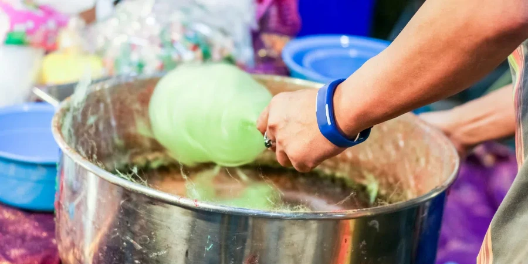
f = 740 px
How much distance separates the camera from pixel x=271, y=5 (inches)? about 75.2 in
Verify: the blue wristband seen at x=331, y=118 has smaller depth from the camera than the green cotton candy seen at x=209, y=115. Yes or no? yes
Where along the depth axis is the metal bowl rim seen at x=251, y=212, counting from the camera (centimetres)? about 87.7 cm
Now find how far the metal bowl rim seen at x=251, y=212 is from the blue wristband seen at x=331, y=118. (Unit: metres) about 0.146 m
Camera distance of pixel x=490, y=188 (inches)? about 63.5 in
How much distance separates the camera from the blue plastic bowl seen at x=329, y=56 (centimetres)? about 164.9 cm
